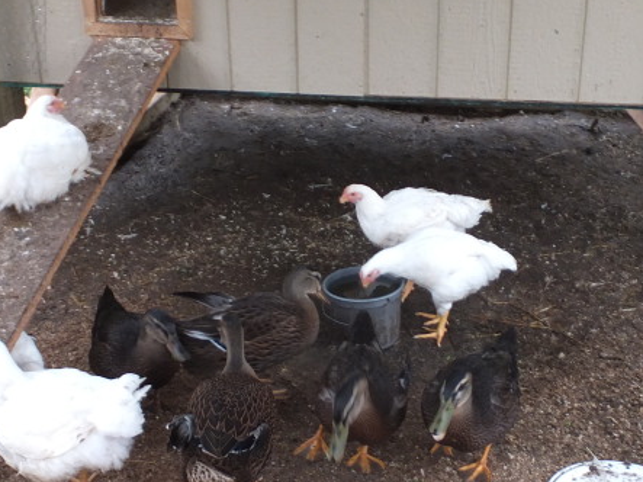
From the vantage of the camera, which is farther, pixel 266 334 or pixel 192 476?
pixel 266 334

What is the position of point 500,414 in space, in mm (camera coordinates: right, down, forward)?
(466, 452, 2657)

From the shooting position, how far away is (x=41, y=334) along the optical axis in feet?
11.3

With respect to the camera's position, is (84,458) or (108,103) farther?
(108,103)

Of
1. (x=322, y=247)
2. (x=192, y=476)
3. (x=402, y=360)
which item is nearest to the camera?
(x=192, y=476)

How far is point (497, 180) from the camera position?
449 centimetres

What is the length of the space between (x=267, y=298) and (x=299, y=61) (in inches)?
34.4

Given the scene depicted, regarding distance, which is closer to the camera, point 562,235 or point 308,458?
point 308,458

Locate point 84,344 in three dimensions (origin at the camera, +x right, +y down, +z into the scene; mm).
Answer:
(-770, 341, 3373)

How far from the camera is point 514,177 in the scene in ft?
14.8

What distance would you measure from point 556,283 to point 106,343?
1.63 meters

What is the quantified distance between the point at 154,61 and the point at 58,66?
0.43 meters

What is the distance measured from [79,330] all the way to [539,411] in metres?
1.54

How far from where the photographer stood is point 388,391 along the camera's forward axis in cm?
268

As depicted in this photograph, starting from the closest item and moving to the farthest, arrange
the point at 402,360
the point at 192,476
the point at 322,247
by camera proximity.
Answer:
the point at 192,476 → the point at 402,360 → the point at 322,247

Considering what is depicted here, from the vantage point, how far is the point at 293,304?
3.13 meters

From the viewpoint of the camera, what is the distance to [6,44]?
12.1ft

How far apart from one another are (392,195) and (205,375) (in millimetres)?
960

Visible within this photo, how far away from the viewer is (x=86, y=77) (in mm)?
3456

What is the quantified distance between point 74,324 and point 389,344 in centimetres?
106

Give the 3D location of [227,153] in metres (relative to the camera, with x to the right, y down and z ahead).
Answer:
(-0.43, -0.39, 4.78)

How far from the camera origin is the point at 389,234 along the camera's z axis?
3529mm

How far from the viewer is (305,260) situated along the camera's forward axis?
3.89m
